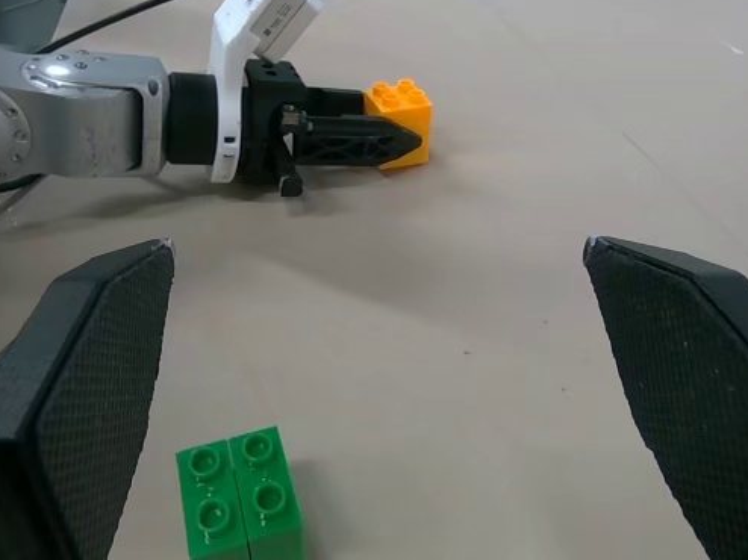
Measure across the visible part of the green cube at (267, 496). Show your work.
Actual size ≈ 1.4 cm
Edges: (241, 501), (294, 492)
Size in the image = √((294 - 241)² + (501 - 492)²) = 54 px
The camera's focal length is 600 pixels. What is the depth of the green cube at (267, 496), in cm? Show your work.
Depth = focal length · actual size / size in the image = 600 · 1.4 / 54 = 15.6 cm
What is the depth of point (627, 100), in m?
0.41
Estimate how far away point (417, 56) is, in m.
0.46
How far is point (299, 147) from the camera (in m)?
0.30
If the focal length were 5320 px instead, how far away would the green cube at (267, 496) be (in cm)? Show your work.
Depth = focal length · actual size / size in the image = 5320 · 1.4 / 54 = 137.9 cm
